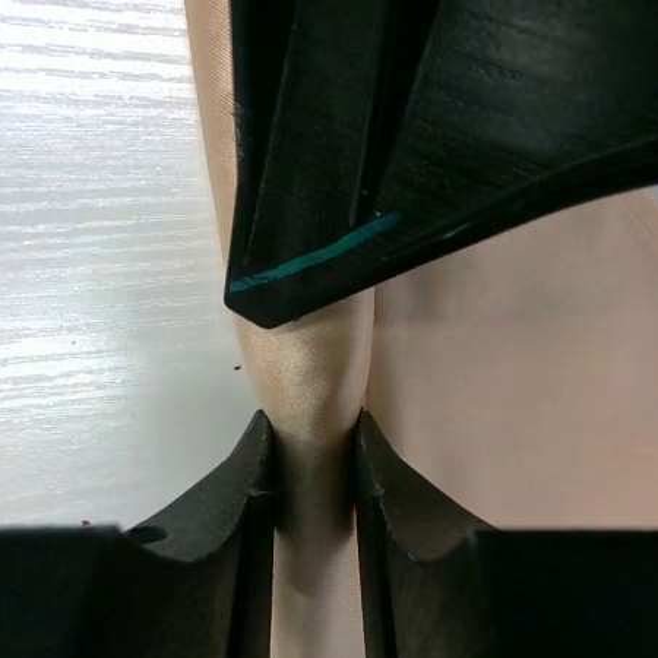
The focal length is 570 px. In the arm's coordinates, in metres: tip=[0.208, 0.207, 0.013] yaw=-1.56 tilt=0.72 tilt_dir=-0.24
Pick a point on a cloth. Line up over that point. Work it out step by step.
Cloth: at (565, 372)
Where the gripper would land: (316, 432)
Error right in the picture ~ 0.075 m
Error up in the picture ~ 0.011 m
Picture right, in the arm's axes = (cos(yaw), sin(yaw)) = (cos(-1.56), sin(-1.56)) = (0.011, -1.000)
Picture up, in the arm's axes = (-sin(yaw), cos(yaw)) = (1.000, 0.011)
Move = error right * picture right + error up * picture up = 0.075 * (0.011, -1.000) + 0.011 * (1.000, 0.011) = (0.012, -0.075) m
Target = tip + move = (0.208, 0.207) + (0.012, -0.075) = (0.220, 0.132) m
Length of the move = sqrt(0.012**2 + (-0.075)**2) = 0.076 m
Lined up before moving (within 0.02 m)? 0.076 >= 0.02, so no
